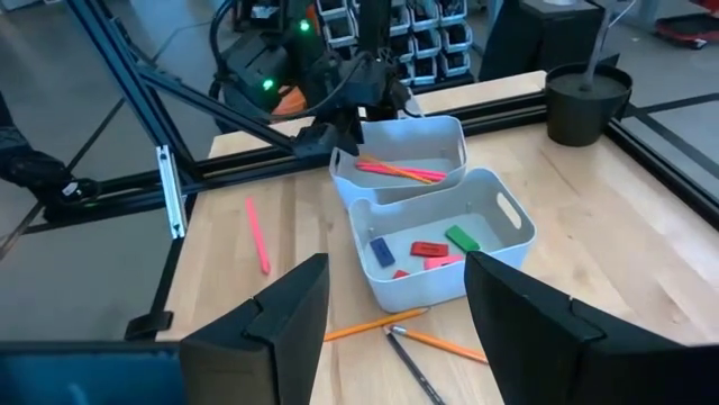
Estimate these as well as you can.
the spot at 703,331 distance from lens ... 14.5 in
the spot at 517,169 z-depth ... 22.9 in
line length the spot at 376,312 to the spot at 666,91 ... 99.7 in
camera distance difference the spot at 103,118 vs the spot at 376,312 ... 94.2 in
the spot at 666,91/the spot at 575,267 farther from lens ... the spot at 666,91
